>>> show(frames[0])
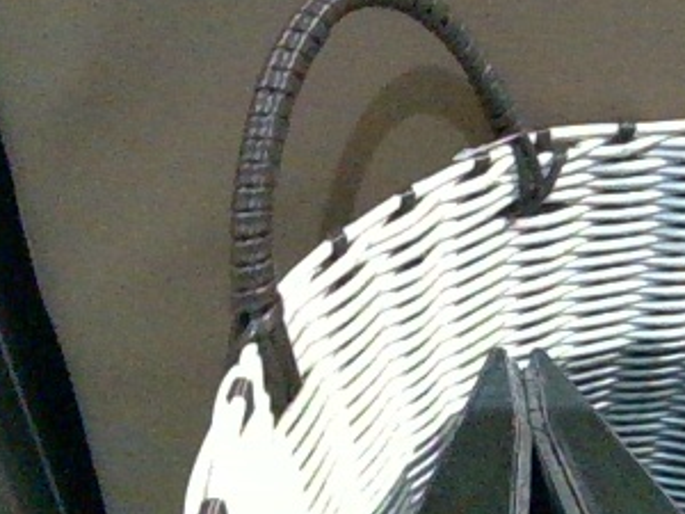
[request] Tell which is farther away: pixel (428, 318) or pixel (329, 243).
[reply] Pixel (428, 318).
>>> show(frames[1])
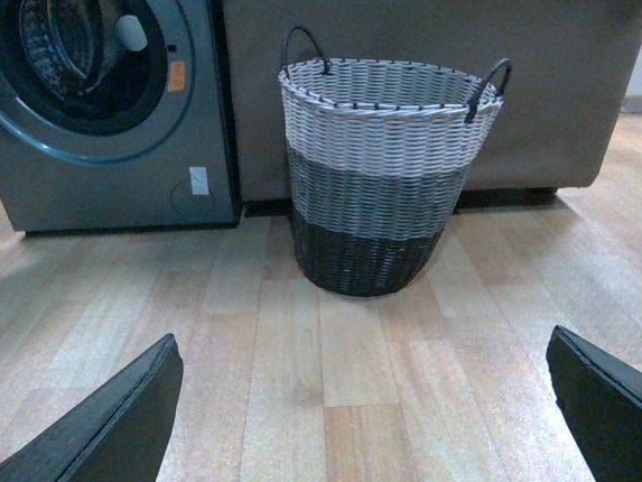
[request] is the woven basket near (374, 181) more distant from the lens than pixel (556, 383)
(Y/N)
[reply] Y.
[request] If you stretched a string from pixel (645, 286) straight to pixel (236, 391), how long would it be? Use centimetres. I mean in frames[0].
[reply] Around 22.2 cm.
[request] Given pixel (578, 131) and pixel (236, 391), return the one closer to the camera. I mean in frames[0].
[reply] Pixel (236, 391).
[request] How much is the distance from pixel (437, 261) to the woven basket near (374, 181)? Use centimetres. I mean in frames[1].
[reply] Around 34.5 cm.
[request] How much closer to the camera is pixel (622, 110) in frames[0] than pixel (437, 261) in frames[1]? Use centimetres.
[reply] 68.2 cm.
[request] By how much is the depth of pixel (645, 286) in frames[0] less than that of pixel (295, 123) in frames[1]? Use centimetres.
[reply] 42.7 cm.
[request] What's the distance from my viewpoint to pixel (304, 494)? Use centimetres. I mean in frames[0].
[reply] Around 29.1 cm.
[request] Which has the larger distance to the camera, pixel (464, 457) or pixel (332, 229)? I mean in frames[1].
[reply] Pixel (332, 229).
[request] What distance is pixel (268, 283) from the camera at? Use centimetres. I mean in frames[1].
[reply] Around 98.0 cm.
